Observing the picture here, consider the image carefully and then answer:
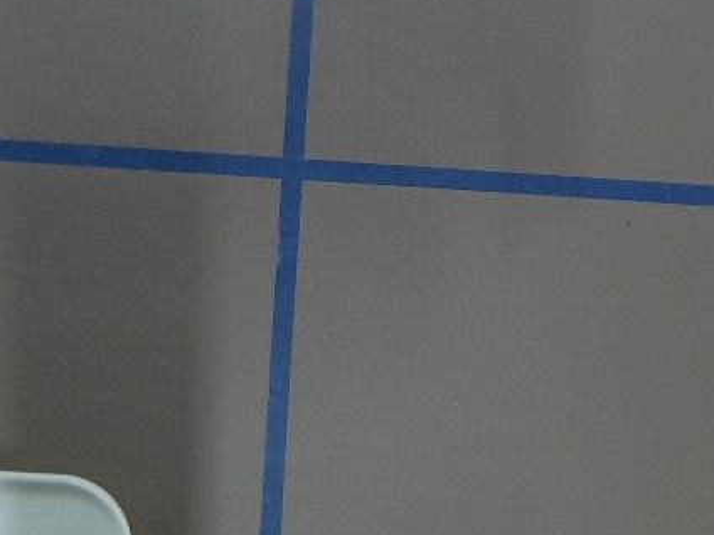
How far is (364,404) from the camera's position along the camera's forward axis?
14.74 inches

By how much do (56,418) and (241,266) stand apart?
0.114m

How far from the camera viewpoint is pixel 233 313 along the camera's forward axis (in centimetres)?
37.3

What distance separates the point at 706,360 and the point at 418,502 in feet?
0.519

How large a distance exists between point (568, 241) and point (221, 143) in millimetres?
174

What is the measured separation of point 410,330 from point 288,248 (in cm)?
7.1

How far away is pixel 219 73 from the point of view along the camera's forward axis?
37.4 centimetres

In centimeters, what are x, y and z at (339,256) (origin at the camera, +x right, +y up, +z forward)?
(-0.8, 0.5, 37.5)

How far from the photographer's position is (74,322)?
370 millimetres

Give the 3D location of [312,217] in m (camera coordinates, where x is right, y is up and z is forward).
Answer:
(-0.021, 0.024, 0.375)

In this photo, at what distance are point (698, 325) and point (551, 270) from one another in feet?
0.256

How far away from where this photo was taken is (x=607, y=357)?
379 millimetres

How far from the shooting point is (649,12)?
381 mm

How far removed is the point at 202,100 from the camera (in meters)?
0.373

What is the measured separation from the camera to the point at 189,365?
1.220 feet

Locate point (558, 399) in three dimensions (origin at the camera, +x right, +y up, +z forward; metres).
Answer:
(0.099, -0.065, 0.378)

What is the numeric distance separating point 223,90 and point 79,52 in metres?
0.069

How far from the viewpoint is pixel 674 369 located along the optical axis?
0.380 m
